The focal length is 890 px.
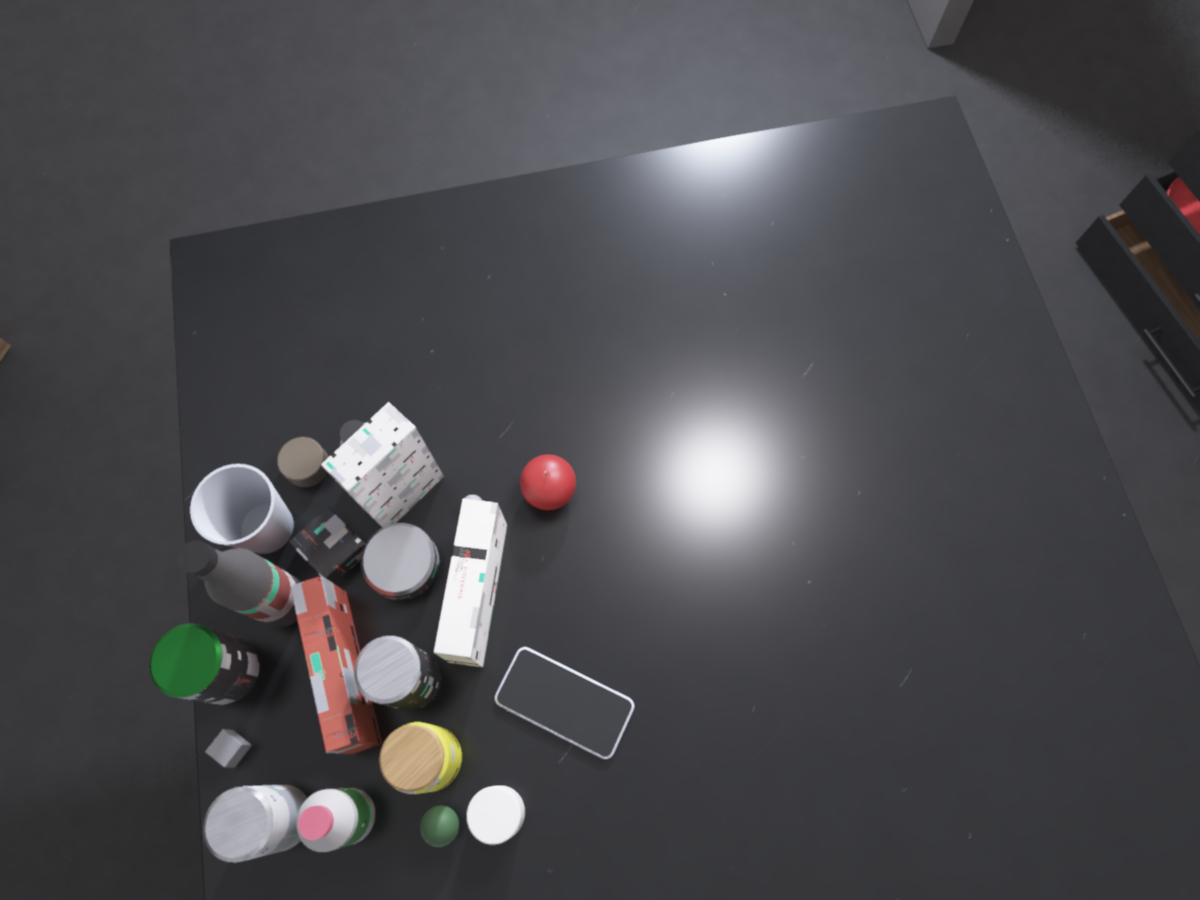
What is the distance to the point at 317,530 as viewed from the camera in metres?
1.025

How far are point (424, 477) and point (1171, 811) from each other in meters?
0.888

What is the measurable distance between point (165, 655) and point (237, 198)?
4.620ft

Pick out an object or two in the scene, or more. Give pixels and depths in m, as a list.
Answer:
- can (400, 561): 1.010 m
- cylinder (302, 461): 1.059 m

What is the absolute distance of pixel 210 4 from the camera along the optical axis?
2.209 m

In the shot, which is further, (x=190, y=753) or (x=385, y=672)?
(x=190, y=753)

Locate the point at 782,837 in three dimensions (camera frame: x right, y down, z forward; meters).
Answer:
(0.193, 0.410, 0.940)

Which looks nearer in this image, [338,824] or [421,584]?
[338,824]

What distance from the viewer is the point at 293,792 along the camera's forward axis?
0.932 meters

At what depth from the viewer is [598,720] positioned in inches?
38.37

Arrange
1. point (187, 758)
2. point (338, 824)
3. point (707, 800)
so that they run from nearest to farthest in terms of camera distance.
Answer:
point (338, 824) → point (707, 800) → point (187, 758)

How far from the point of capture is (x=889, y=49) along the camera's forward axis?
6.995 feet

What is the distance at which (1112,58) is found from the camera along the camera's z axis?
2114 millimetres

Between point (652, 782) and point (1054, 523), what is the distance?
22.03 inches

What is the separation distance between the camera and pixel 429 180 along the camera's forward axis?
2024 millimetres

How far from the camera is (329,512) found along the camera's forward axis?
103.2 cm

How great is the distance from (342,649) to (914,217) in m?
0.907

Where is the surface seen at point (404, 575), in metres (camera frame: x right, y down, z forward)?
(-0.221, 0.142, 1.005)
